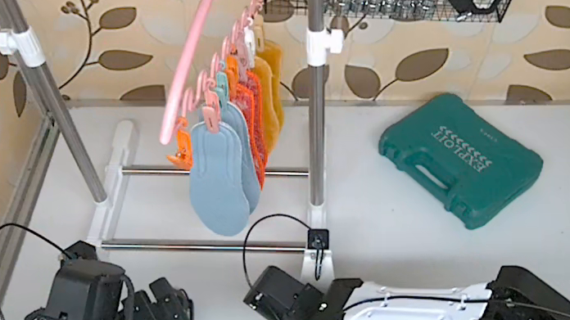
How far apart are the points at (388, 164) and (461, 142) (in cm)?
13.7
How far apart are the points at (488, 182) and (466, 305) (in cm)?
53.5
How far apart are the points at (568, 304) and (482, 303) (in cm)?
7.9
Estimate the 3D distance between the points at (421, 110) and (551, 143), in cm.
28.1
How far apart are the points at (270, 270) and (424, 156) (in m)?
0.458
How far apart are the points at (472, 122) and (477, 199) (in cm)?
18.3
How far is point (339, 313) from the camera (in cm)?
67.1
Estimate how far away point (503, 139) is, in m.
1.118
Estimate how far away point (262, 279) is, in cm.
73.4
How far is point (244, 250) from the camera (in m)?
0.741
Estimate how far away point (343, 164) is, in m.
1.123
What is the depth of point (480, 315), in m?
0.535
